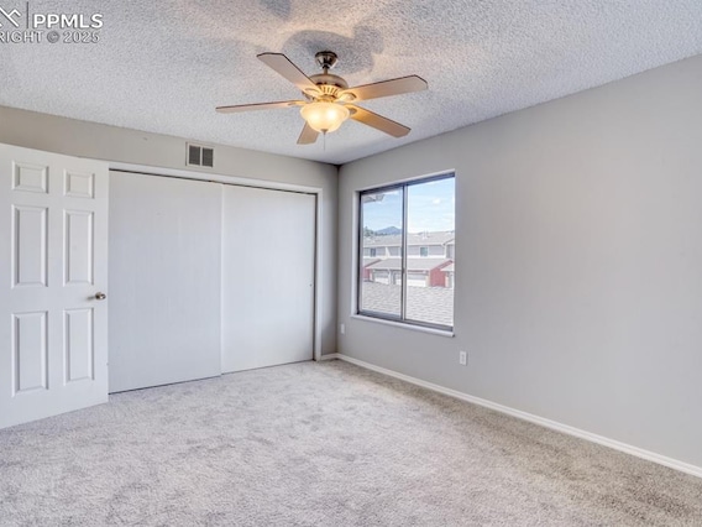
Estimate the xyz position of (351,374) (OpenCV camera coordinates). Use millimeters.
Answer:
(6, 1205, 4638)

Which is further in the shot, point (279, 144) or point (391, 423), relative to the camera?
point (279, 144)

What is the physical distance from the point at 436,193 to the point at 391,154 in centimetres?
73

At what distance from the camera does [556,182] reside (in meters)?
3.22

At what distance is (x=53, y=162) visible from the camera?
3.35 metres

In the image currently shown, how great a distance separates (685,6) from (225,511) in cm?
330

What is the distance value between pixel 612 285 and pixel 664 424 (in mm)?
899

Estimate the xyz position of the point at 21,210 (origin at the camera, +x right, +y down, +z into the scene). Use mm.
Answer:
(-2509, -400, 3198)

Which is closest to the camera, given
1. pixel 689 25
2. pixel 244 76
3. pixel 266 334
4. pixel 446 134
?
pixel 689 25

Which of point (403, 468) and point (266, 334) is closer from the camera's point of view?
point (403, 468)

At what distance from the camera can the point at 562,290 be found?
125 inches

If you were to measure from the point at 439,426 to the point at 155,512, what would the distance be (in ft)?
6.54

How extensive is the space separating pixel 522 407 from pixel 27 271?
157 inches

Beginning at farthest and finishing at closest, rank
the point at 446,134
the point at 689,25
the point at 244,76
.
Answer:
the point at 446,134 → the point at 244,76 → the point at 689,25

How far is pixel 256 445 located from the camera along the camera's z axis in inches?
112

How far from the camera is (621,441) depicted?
285 cm

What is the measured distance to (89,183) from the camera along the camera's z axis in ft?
11.6

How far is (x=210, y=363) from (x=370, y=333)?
1.77 meters

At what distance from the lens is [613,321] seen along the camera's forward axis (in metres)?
2.90

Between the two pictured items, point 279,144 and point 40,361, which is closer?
point 40,361

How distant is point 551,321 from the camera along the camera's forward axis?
3.24m

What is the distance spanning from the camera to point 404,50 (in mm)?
2461

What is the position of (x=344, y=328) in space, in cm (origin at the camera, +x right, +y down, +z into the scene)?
(-9, 81, 530)
